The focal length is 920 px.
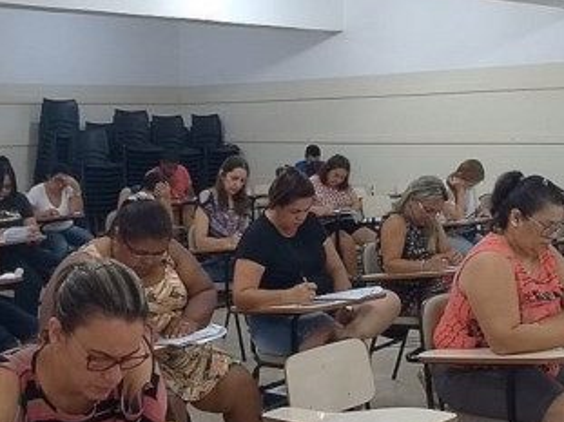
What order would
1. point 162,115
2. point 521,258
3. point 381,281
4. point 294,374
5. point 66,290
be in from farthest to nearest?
1. point 162,115
2. point 381,281
3. point 521,258
4. point 294,374
5. point 66,290

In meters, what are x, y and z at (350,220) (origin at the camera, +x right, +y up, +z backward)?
(0.55, -0.07, -7.31)

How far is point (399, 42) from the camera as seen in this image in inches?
388

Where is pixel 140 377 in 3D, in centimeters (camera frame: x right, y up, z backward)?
(-28, -33, -182)

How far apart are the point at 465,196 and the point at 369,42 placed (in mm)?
3188

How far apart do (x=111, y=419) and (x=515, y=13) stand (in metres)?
7.76

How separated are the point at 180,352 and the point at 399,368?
2335 mm

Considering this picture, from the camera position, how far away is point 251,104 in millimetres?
11680

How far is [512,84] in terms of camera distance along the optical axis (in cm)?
881

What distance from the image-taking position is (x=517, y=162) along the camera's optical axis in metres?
8.80

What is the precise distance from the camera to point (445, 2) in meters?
9.39

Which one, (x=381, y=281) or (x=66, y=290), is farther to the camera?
(x=381, y=281)

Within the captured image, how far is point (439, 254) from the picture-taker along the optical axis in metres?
4.91

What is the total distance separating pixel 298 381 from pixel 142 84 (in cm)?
996

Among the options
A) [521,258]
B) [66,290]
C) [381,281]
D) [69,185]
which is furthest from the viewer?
[69,185]

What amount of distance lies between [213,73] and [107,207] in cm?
239

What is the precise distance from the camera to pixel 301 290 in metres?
3.83

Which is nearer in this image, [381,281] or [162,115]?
[381,281]

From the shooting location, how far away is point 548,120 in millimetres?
8517

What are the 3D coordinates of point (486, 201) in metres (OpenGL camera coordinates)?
(1.75, 0.08, -7.81)

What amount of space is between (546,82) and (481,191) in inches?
48.4

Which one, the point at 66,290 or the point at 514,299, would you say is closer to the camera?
the point at 66,290

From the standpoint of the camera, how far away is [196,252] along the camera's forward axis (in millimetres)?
5843
